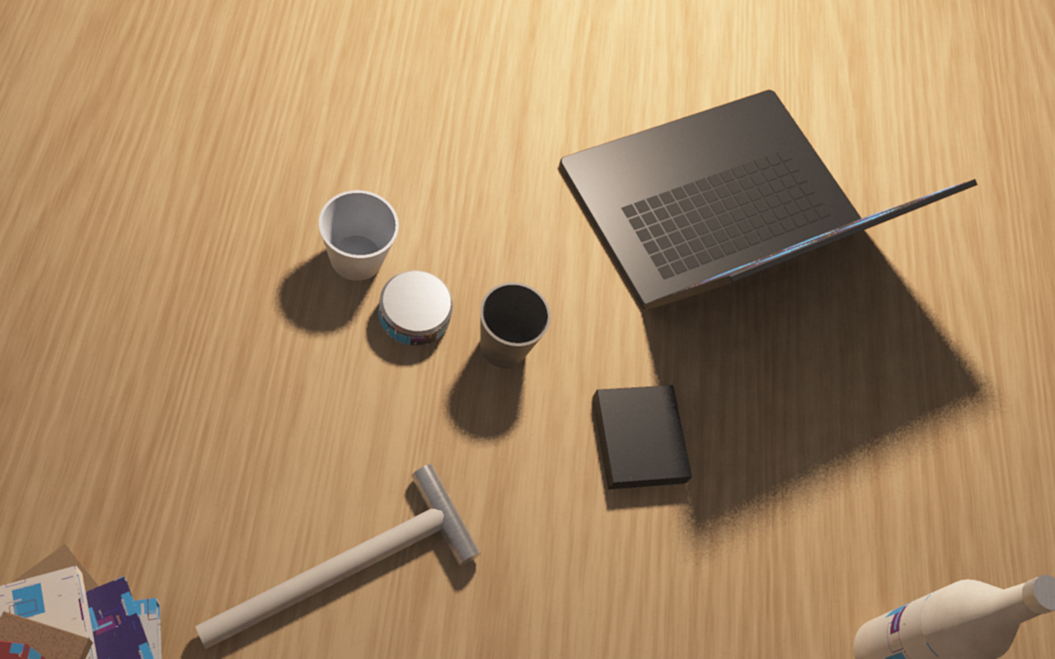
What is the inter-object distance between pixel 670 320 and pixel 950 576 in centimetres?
43.7

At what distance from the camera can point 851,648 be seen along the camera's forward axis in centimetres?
118.7

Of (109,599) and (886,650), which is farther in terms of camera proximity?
(886,650)

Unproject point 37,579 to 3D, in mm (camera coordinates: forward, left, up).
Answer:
(979, 443, -226)

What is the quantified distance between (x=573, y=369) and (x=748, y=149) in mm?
418

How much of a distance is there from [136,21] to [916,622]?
1.164 meters

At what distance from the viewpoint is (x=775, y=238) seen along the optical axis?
4.588 feet

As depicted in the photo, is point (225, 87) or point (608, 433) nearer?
point (608, 433)

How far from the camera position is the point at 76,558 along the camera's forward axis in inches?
41.83

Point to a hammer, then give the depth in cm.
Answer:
(354, 560), 111.0 cm

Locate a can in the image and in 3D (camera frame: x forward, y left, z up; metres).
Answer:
(415, 307), at (1.239, 0.128, 0.025)

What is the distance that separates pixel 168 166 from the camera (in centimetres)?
130.4

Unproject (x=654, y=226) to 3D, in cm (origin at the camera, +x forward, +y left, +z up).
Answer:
(137.2, -16.0, 13.0)

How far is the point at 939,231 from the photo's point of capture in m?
1.465

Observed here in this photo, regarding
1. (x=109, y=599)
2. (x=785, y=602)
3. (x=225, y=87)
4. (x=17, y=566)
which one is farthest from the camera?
(x=225, y=87)

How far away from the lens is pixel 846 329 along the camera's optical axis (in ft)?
4.493

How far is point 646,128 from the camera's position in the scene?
1.457 meters

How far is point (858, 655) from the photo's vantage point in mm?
1175

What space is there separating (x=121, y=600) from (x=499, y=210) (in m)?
0.634
